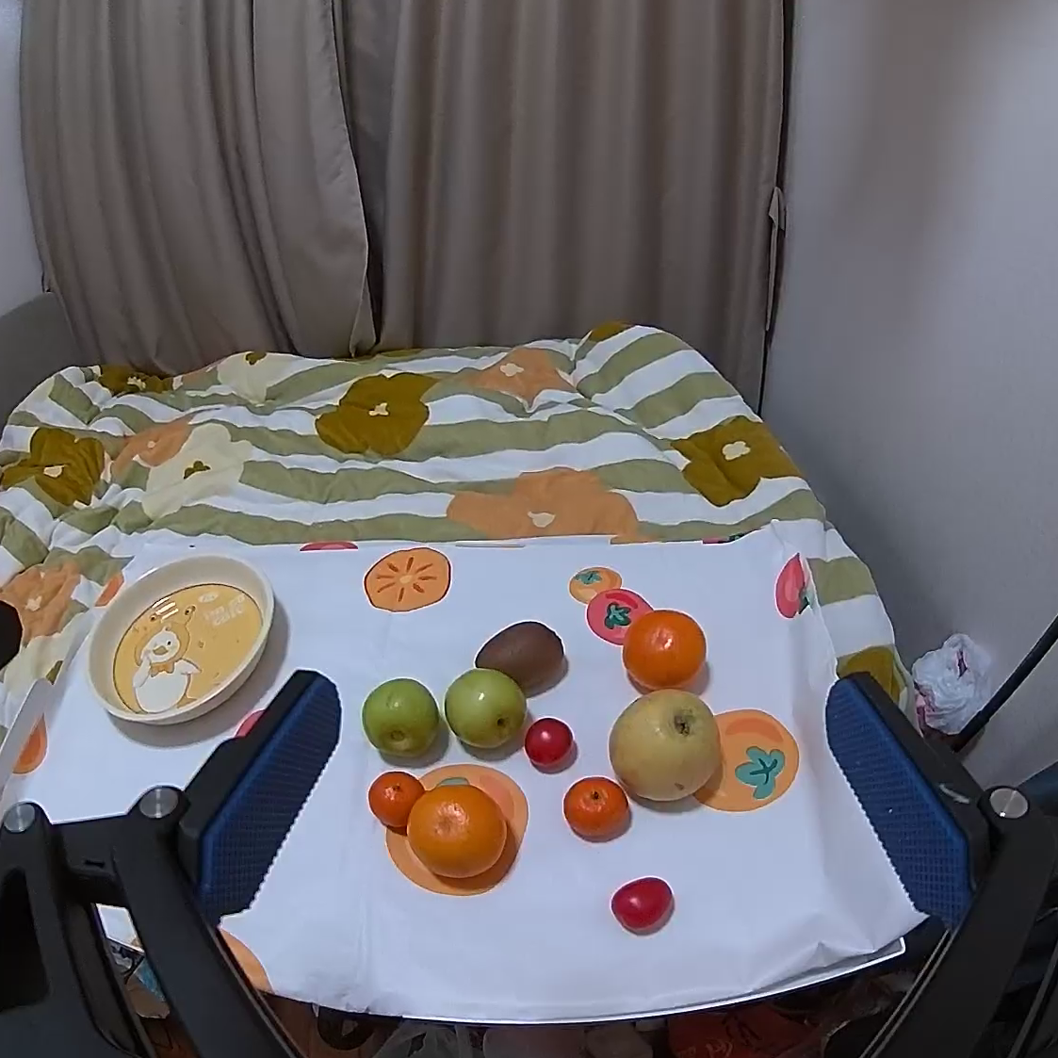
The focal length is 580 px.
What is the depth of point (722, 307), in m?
1.491
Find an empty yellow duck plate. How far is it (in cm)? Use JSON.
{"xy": [181, 635], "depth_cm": 42.9}
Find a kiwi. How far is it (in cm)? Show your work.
Location: (521, 654)
Endpoints: (493, 636), (562, 674)
Size in the image = √((562 − 493)² + (674 − 636)²) = 79 px
Real size ≈ 5.8 cm
Distance = focal length × real size / size in the image = 580 × 5.8 / 79 = 42.6 cm
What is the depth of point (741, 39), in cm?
103.1
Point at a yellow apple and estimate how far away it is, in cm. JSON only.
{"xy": [664, 743], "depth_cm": 32.2}
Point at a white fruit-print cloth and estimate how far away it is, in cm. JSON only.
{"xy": [483, 925], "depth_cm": 27.0}
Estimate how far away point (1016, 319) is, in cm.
60.7
